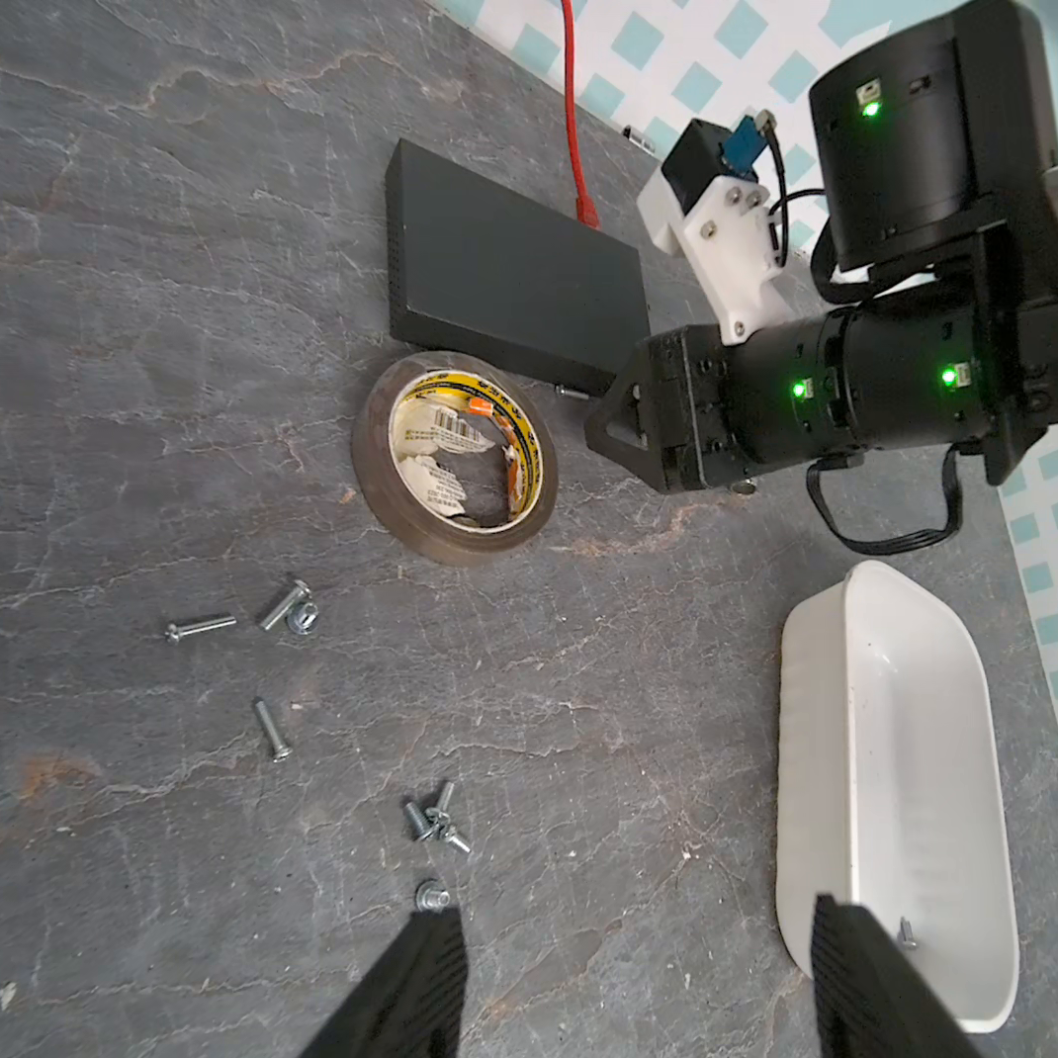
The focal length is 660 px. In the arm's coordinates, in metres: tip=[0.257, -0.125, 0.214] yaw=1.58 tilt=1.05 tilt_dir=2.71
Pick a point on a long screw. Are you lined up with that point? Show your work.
Long screw: at (280, 748)
Going straight down, the gripper lands at: (302, 924)
Offset right in the picture ≈ -0.018 m
Offset up in the picture ≈ 0.057 m
Picture right, in the arm's axes = (cos(yaw), sin(yaw)) = (cos(1.58), sin(1.58)) = (-0.009, 1.000)
Picture up, in the arm's axes = (-sin(yaw), cos(yaw)) = (-1.000, -0.009)
Move = offset right · picture right + offset up · picture up = -0.018 · (-0.009, 1.000) + 0.057 · (-1.000, -0.009) = (-0.057, -0.019) m
Target = tip + move = (0.257, -0.125) + (-0.057, -0.019) = (0.200, -0.144) m
Length of the move = √((-0.057)² + (-0.019)²) = 0.060 m
Lined up (within 0.02 m)? 0.060 ≥ 0.02, so no
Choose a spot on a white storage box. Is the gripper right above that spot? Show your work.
White storage box: at (893, 837)
Going straight down, the gripper lands at: (302, 924)
Offset right in the picture ≈ 0.374 m
Offset up in the picture ≈ 0.044 m
Picture right, in the arm's axes = (cos(yaw), sin(yaw)) = (cos(1.58), sin(1.58)) = (-0.009, 1.000)
Picture up, in the arm's axes = (-sin(yaw), cos(yaw)) = (-1.000, -0.009)
Move = offset right · picture right + offset up · picture up = 0.374 · (-0.009, 1.000) + 0.044 · (-1.000, -0.009) = (-0.047, 0.374) m
Target = tip + move = (0.257, -0.125) + (-0.047, 0.374) = (0.210, 0.249) m
Length of the move = √((-0.047)² + 0.374²) = 0.377 m
Lined up (within 0.02 m)? 0.377 ≥ 0.02, so no
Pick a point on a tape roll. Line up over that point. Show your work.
Tape roll: at (438, 385)
Going straight down, the gripper lands at: (302, 924)
Offset right in the picture ≈ 0.016 m
Offset up in the picture ≈ 0.224 m
Picture right, in the arm's axes = (cos(yaw), sin(yaw)) = (cos(1.58), sin(1.58)) = (-0.009, 1.000)
Picture up, in the arm's axes = (-sin(yaw), cos(yaw)) = (-1.000, -0.009)
Move = offset right · picture right + offset up · picture up = 0.016 · (-0.009, 1.000) + 0.224 · (-1.000, -0.009) = (-0.224, 0.014) m
Target = tip + move = (0.257, -0.125) + (-0.224, 0.014) = (0.033, -0.111) m
Length of the move = √((-0.224)² + 0.014²) = 0.224 m
Lined up before the move (within 0.02 m)? 0.224 ≥ 0.02, so no
